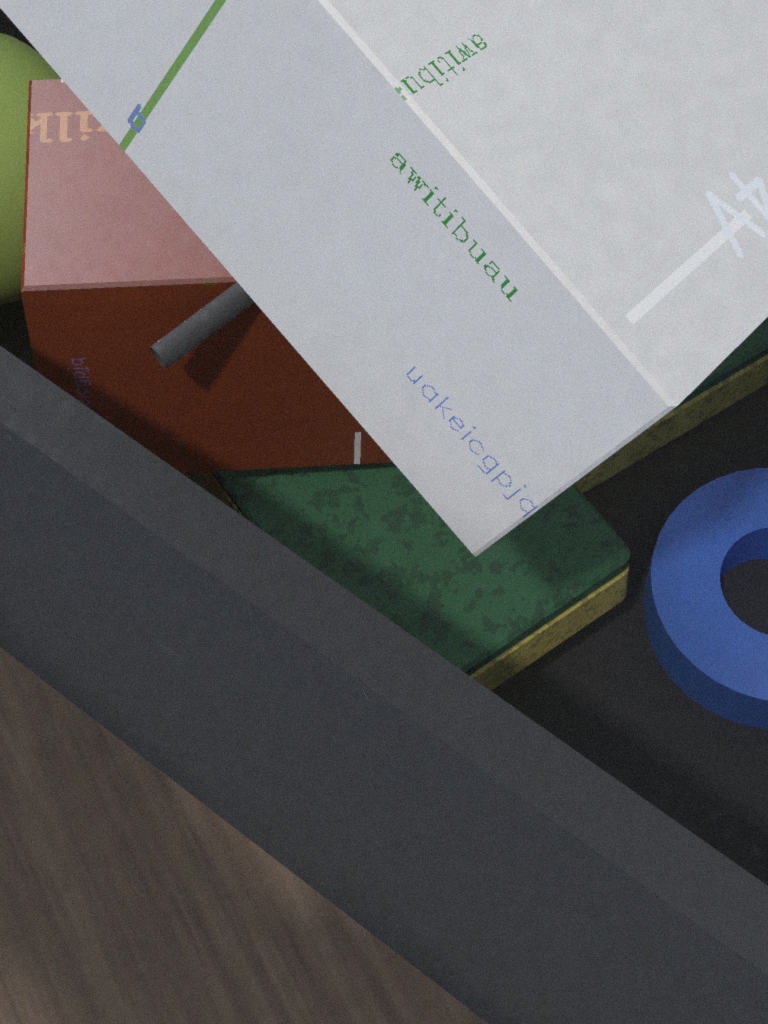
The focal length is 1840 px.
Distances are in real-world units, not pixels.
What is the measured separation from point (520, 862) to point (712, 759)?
0.161 metres

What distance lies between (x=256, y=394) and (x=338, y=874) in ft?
0.376

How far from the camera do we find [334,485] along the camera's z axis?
1.509 feet

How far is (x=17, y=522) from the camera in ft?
1.255

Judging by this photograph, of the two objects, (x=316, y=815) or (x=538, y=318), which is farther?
(x=316, y=815)

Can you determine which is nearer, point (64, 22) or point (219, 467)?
point (64, 22)

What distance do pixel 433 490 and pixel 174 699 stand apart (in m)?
0.115

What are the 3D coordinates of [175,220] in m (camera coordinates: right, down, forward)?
(-0.046, -0.064, 0.403)

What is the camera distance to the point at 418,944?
0.434 m

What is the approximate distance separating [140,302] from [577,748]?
0.557 ft

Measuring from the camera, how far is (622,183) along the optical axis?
0.965ft

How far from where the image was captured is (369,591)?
44.6 cm

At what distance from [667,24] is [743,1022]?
171 millimetres

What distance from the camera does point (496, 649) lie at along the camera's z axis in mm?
437

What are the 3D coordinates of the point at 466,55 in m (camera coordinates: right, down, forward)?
(0.013, -0.072, 0.288)

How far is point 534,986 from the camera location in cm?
39.0

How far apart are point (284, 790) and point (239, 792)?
0.115 feet

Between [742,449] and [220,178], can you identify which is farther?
[742,449]

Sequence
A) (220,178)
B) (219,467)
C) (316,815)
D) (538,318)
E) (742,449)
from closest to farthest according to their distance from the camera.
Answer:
1. (538,318)
2. (220,178)
3. (316,815)
4. (219,467)
5. (742,449)

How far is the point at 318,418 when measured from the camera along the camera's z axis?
0.434 meters

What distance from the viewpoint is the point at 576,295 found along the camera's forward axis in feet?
0.913

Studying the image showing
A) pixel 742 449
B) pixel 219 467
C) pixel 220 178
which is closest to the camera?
pixel 220 178

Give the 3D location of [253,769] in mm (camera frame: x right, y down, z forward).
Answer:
(-29, 57, 410)
